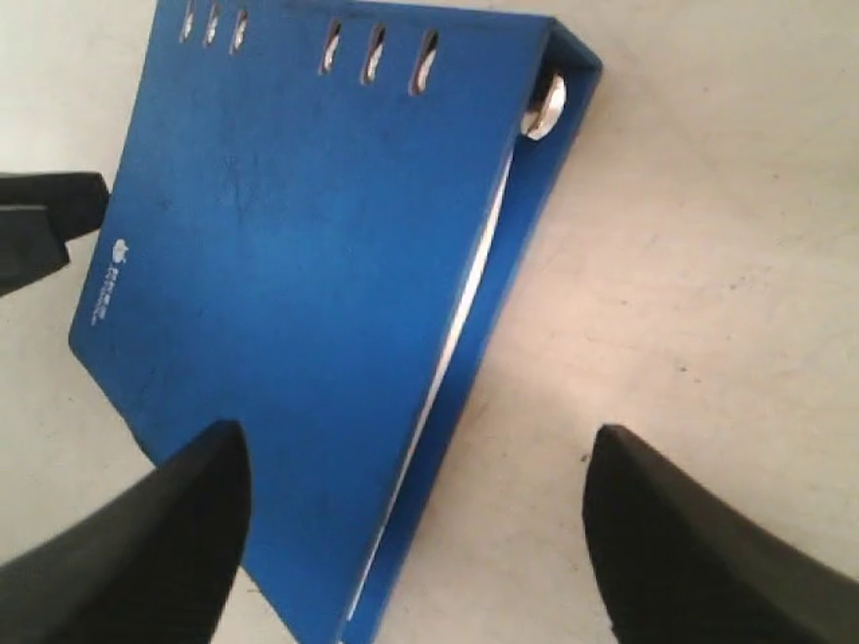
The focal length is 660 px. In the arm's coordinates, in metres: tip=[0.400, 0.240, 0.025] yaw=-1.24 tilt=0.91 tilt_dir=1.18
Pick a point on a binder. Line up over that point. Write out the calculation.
Binder: at (332, 188)
Spot straight below the gripper: (522, 465)
Offset right in the image ≈ -0.044 m
Offset up in the image ≈ 0.067 m
Image right, in the arm's axes = (cos(yaw), sin(yaw)) = (cos(-1.24), sin(-1.24)) = (0.325, -0.946)
Image up, in the arm's axes = (-sin(yaw), cos(yaw)) = (0.946, 0.325)
Move = offset right × image right + offset up × image up = -0.044 × (0.325, -0.946) + 0.067 × (0.946, 0.325) = (0.049, 0.063) m
Goal = tip + move = (0.400, 0.240) + (0.049, 0.063) = (0.449, 0.303) m
Distance to move = √(0.049² + 0.063²) = 0.080 m
Lined up already (within 0.02 m)? 0.080 ≥ 0.02, so no
